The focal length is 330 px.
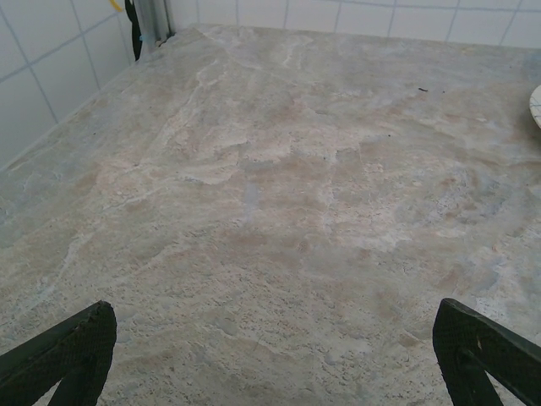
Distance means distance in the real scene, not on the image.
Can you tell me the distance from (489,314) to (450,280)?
22 mm

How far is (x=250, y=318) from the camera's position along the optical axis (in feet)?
0.50

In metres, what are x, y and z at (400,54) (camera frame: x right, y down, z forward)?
(0.159, -0.183, 0.400)

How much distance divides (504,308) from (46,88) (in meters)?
0.41

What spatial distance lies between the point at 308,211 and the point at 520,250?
0.395 ft

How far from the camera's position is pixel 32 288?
0.16m

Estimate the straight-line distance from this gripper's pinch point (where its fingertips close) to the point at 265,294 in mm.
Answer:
69

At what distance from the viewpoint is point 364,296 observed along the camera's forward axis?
0.534 ft

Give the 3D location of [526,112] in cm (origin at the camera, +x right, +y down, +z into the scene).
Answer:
(23.3, -8.3, 29.8)

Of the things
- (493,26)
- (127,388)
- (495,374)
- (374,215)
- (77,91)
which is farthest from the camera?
(493,26)

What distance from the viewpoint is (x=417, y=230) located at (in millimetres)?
194

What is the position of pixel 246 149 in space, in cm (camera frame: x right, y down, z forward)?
(-1.8, -4.2, 25.2)

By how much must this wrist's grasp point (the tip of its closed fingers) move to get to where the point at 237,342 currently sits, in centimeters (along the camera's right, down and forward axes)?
(-1.5, 2.8, 5.0)

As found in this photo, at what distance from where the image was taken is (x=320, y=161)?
24.1cm

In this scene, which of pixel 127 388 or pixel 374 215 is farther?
pixel 374 215

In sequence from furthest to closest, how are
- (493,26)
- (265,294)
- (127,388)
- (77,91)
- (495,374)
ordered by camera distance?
(493,26) → (77,91) → (265,294) → (127,388) → (495,374)

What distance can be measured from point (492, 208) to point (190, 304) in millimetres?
191

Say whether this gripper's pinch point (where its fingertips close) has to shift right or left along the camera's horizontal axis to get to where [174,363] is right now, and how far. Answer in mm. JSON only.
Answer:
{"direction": "left", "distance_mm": 41}

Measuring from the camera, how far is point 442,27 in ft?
1.46

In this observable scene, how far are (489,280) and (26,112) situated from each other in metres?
0.39

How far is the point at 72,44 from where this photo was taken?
0.35m

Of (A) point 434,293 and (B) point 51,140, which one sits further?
(B) point 51,140

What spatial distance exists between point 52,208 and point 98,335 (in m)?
0.15

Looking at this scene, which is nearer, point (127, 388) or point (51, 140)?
point (127, 388)

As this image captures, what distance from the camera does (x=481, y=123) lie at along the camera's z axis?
28.3cm

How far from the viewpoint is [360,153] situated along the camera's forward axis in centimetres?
25.0

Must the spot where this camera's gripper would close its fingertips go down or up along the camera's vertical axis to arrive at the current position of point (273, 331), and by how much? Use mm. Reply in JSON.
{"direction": "down", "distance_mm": 25}
